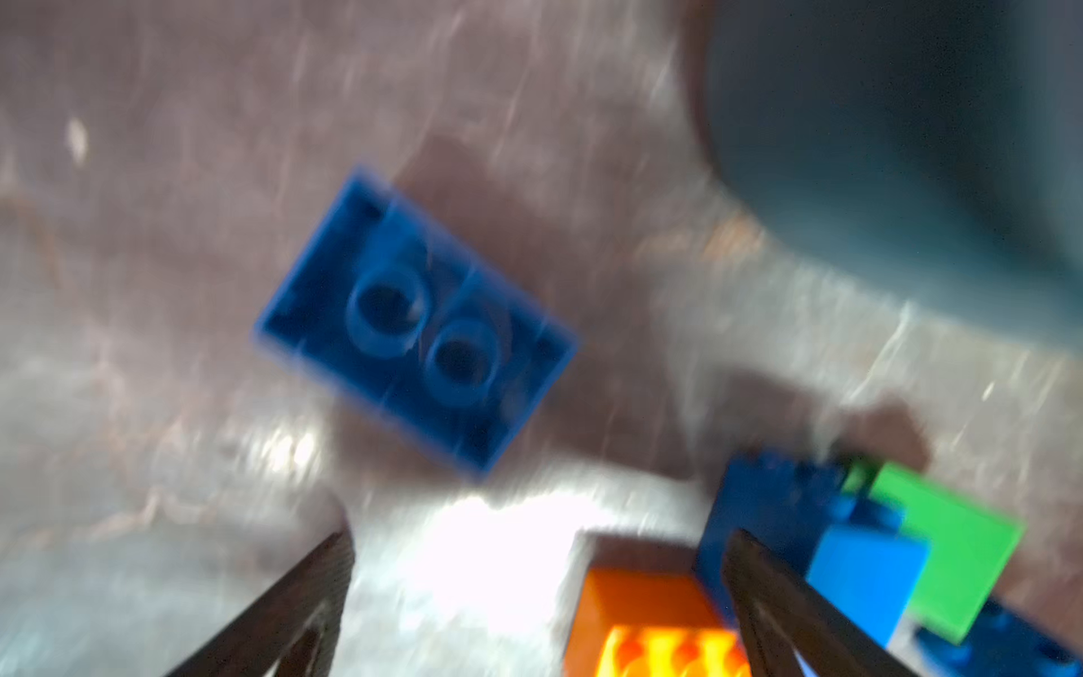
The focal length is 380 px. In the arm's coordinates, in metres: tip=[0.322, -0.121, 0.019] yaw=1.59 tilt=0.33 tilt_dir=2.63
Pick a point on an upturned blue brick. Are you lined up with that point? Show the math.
Upturned blue brick: at (416, 328)
Going straight down, the gripper lands at: (527, 523)
Offset right in the image ≈ -0.024 m
Offset up in the image ≈ 0.055 m
Image right, in the arm's axes = (cos(yaw), sin(yaw)) = (cos(1.59), sin(1.59)) = (-0.019, 1.000)
Image up, in the arm's axes = (-sin(yaw), cos(yaw)) = (-1.000, -0.019)
Move = offset right · image right + offset up · image up = -0.024 · (-0.019, 1.000) + 0.055 · (-1.000, -0.019) = (-0.055, -0.025) m
New position = tip + move = (0.322, -0.121) + (-0.055, -0.025) = (0.267, -0.146) m
Length of the move = √((-0.055)² + (-0.025)²) = 0.060 m
Lined up (within 0.02 m)? 0.060 ≥ 0.02, so no
